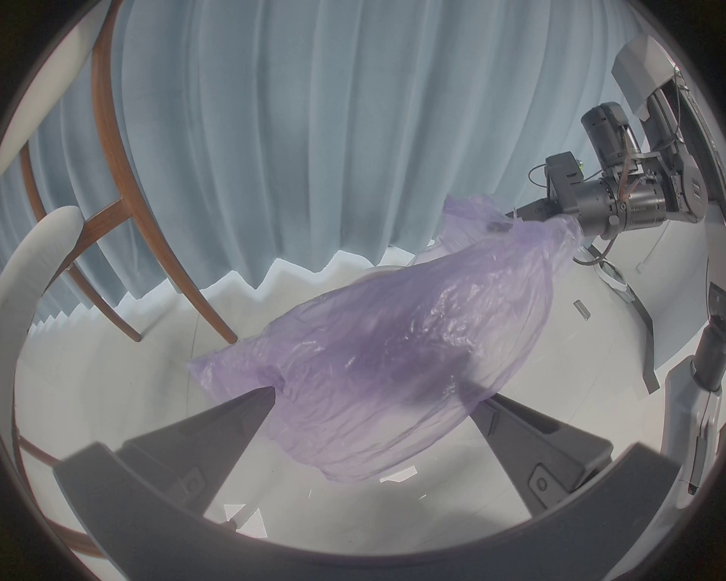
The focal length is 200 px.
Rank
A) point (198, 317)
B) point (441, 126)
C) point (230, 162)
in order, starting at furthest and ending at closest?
point (198, 317), point (441, 126), point (230, 162)

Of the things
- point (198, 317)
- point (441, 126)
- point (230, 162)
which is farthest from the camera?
point (198, 317)

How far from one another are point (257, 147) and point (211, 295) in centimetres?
44.2

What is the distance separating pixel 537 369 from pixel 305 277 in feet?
2.552

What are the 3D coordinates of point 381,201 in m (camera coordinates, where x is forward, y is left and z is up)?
(0.473, -0.048, 0.230)

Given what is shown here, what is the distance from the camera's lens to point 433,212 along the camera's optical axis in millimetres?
544

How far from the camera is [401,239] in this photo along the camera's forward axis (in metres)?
0.652

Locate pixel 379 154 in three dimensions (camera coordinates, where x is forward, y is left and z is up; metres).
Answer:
(0.396, -0.038, 0.316)

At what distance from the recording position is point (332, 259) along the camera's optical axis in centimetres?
64.8

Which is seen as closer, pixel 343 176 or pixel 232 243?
pixel 232 243

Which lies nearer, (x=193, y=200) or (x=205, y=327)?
(x=193, y=200)

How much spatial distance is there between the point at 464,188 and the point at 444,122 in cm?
25.0

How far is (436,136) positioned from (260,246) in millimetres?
549

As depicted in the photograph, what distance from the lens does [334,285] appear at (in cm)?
59.7

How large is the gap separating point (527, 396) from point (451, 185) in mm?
681

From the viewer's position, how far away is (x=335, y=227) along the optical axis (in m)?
0.554

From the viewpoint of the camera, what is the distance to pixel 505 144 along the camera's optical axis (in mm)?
418

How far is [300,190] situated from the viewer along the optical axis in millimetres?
406

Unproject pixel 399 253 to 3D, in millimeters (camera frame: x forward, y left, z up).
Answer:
(697, -134, 138)

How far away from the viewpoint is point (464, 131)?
0.364 meters

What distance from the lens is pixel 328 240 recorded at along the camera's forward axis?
22.05 inches

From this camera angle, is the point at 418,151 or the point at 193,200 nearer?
the point at 193,200

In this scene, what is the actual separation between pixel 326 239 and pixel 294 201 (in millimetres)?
144
